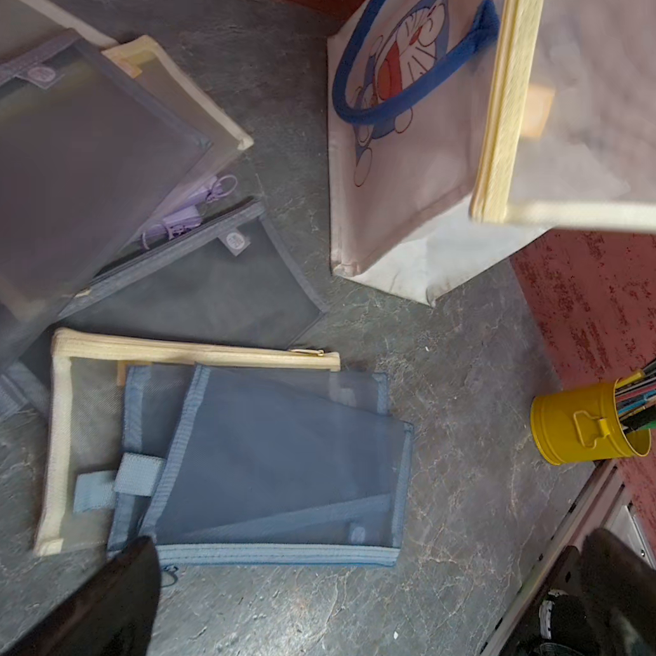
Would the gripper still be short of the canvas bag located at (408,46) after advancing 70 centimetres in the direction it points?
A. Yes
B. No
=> B. No
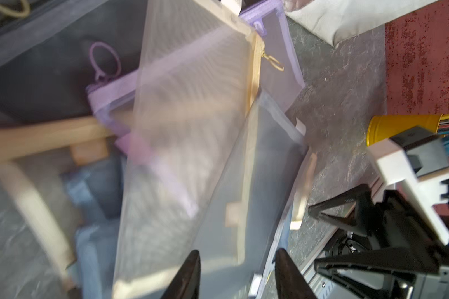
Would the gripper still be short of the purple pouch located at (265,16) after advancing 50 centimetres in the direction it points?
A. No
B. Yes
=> A. No
